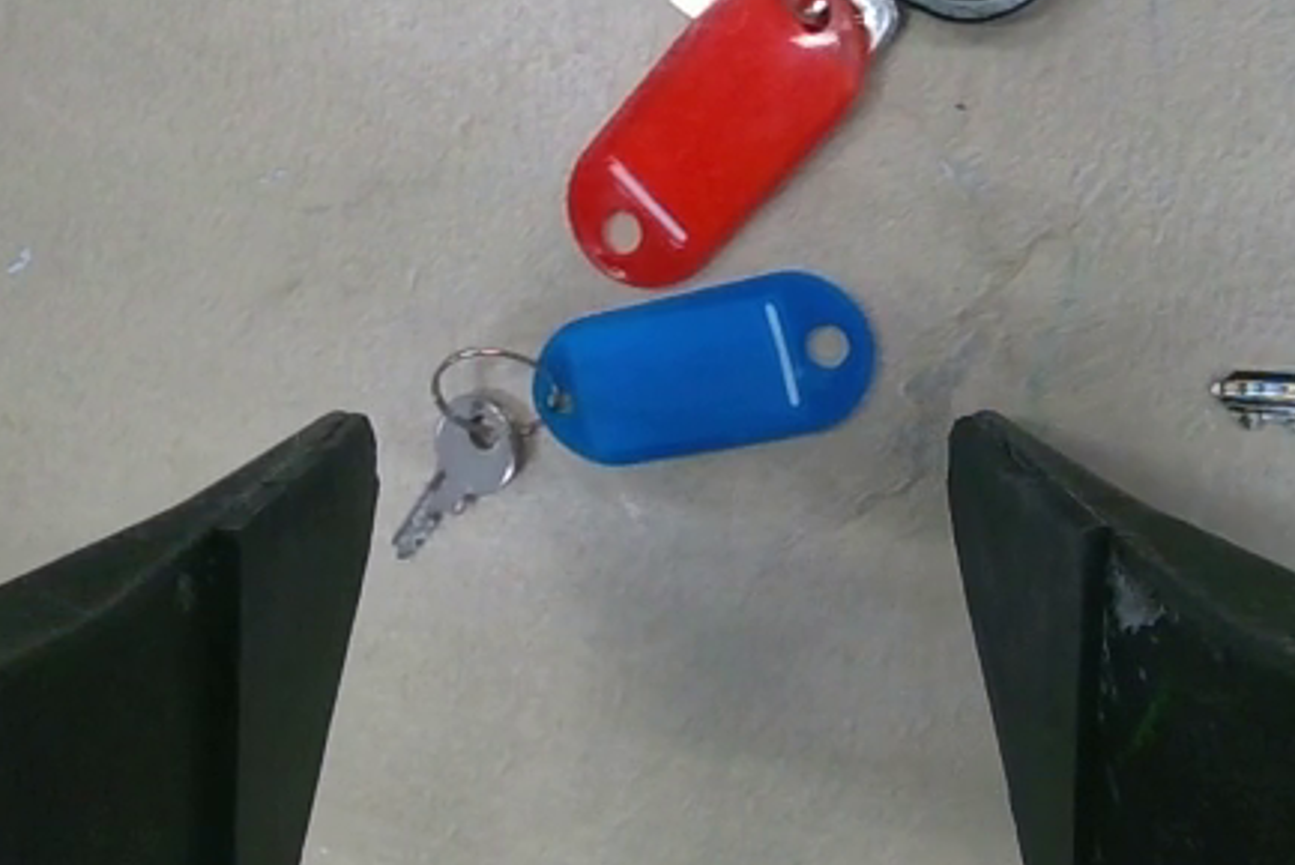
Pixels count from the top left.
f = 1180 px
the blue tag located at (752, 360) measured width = 2.1 cm
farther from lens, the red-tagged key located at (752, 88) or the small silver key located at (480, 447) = the small silver key
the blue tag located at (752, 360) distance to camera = 15.8 cm
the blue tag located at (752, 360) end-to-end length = 4.8 cm
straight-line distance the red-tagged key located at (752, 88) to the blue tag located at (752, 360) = 3.6 cm
